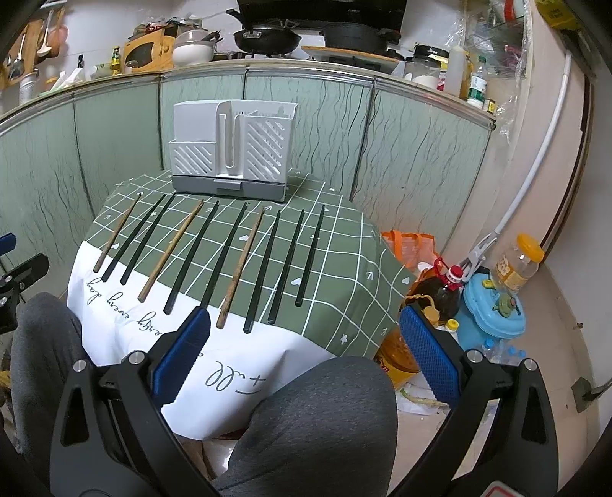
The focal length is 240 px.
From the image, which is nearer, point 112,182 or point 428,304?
point 428,304

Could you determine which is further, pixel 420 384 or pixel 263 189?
pixel 420 384

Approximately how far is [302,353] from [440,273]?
51.0cm

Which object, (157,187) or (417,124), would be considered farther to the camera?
(417,124)

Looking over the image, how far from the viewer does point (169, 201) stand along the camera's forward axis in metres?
0.398

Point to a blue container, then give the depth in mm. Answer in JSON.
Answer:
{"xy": [491, 314], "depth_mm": 519}

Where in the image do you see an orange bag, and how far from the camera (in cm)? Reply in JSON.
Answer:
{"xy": [412, 246], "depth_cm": 75.0}

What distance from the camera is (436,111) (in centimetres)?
58.1

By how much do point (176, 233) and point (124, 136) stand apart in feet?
2.512

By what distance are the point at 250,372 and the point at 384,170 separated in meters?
0.743

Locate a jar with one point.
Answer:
(516, 264)

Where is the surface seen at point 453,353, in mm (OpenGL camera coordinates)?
(56, -40, -68)

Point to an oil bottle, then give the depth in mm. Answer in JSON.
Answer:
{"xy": [446, 292], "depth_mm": 559}

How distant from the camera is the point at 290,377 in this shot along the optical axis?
0.228 meters

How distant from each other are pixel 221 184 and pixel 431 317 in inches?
19.40

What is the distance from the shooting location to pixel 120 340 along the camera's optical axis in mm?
183

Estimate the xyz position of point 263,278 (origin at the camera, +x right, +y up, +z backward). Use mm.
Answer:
(-49, -42, -289)

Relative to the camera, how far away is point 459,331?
0.575 m

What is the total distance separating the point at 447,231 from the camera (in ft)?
2.647

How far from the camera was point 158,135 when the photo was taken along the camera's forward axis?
0.866m

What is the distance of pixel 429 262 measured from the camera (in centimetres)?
72.3
